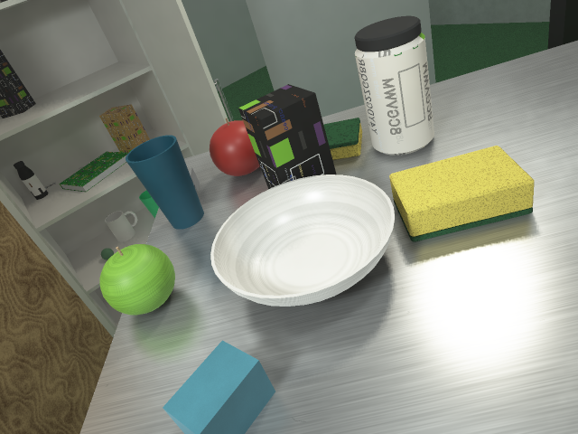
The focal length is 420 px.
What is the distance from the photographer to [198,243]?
20.23 inches

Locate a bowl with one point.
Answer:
(303, 240)

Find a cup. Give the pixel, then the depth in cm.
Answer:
(167, 180), 50.4 cm

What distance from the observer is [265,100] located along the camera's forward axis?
0.48 meters

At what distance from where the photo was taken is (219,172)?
2.152ft

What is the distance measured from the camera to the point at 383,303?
36.0 cm

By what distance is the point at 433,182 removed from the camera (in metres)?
0.41

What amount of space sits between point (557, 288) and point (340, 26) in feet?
6.92

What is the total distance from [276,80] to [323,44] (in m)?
0.31

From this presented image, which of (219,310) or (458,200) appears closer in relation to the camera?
(458,200)

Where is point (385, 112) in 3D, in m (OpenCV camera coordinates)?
(0.116, -0.126, 0.509)

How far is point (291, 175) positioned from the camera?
1.575 feet

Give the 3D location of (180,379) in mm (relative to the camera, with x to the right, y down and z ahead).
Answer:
(-92, 138, 358)

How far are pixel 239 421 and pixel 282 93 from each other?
339 millimetres

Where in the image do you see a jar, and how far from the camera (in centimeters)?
(396, 84), 48.3 centimeters

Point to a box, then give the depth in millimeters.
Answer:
[288, 136], 458 millimeters

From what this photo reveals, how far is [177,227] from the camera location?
0.55m

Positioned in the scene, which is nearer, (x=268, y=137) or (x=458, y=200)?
(x=458, y=200)

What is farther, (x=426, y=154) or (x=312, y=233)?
(x=426, y=154)

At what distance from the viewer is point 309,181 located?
0.47m

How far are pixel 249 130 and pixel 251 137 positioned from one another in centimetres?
1.1
